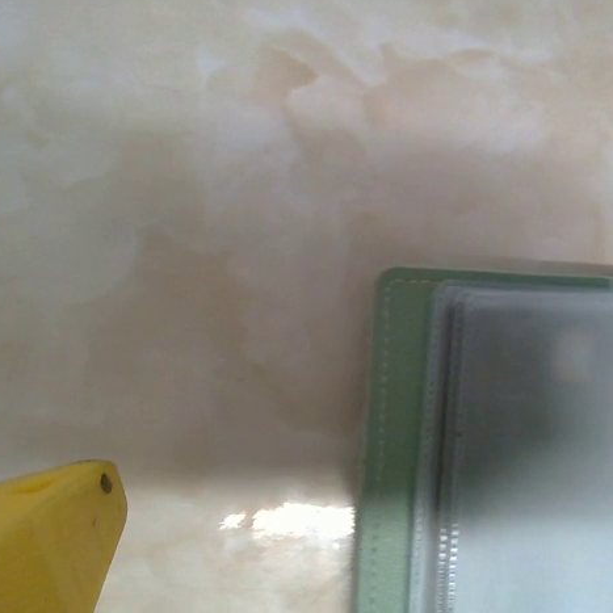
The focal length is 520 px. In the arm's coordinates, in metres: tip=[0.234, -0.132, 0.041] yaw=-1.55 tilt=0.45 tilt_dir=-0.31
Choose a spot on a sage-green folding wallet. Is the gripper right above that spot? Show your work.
Sage-green folding wallet: at (398, 418)
Going straight down, the gripper lands at: (360, 441)
Error right in the image: about 0.009 m
Error up in the image: about 0.006 m
Image right, in the arm's axes = (cos(yaw), sin(yaw)) = (cos(-1.55), sin(-1.55)) = (0.021, -1.000)
Image up, in the arm's axes = (-sin(yaw), cos(yaw)) = (1.000, 0.021)
Move = error right * image right + error up * image up = 0.009 * (0.021, -1.000) + 0.006 * (1.000, 0.021) = (0.006, -0.009) m
Goal = tip + move = (0.234, -0.132) + (0.006, -0.009) = (0.240, -0.141) m
Distance to move = sqrt(0.006^2 + (-0.009)^2) = 0.011 m
Lined up (within 0.02 m)? 0.011 < 0.02, so yes
